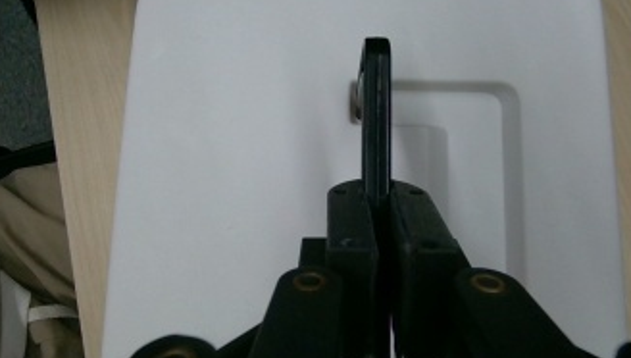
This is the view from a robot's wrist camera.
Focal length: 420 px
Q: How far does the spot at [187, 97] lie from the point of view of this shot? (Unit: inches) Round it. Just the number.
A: 6
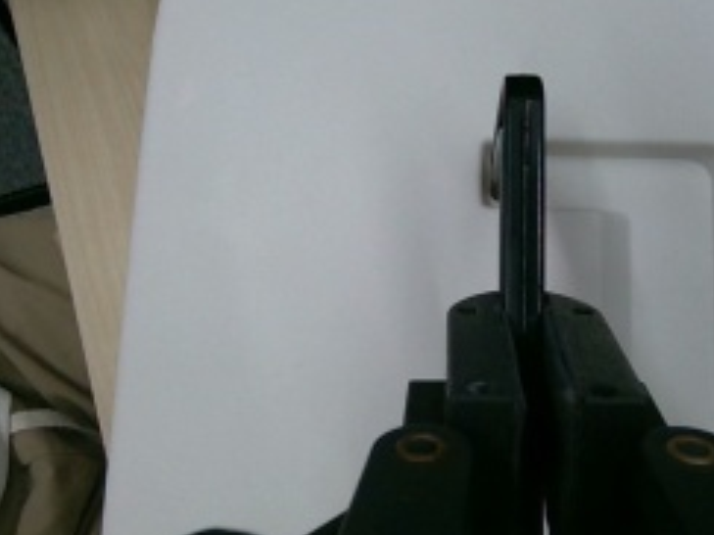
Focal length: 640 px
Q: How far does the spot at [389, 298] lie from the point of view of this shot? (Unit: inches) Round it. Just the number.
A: 5
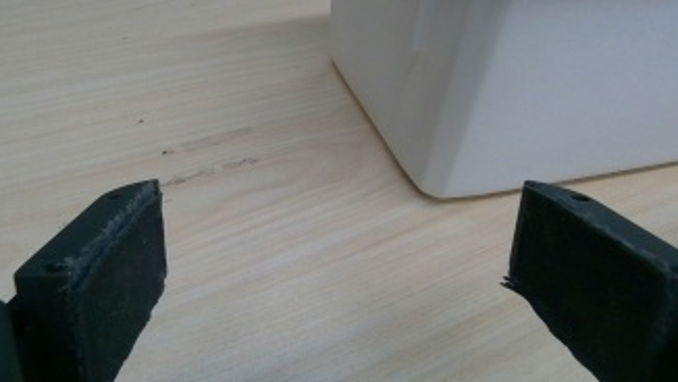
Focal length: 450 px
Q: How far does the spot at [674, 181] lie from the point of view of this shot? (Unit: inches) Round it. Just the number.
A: 10
